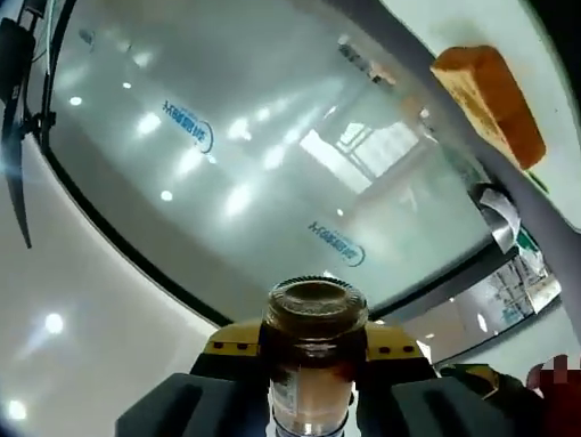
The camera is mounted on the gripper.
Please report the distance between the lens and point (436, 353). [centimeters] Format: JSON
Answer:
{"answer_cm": 125.5}
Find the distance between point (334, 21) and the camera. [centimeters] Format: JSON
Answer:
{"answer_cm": 44.3}
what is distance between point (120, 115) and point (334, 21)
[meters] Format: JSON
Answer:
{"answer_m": 0.879}
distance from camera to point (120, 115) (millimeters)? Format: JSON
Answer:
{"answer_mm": 747}
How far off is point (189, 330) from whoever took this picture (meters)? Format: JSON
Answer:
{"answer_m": 1.337}
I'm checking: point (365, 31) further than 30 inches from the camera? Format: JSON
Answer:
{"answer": false}
